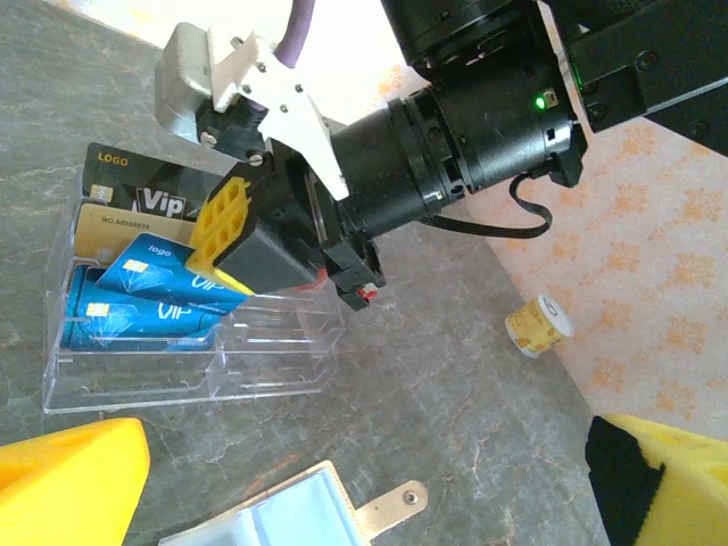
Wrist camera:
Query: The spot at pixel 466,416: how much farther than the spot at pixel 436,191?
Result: Around 27.3 centimeters.
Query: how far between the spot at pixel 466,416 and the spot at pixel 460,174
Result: Around 34.6 centimeters.
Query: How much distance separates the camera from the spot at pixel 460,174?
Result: Around 20.4 centimeters.
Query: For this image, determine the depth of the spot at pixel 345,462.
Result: Around 35.3 centimeters.
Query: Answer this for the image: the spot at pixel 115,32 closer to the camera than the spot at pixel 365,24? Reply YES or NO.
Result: YES.
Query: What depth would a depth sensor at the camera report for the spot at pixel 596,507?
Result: Around 52.1 centimeters.
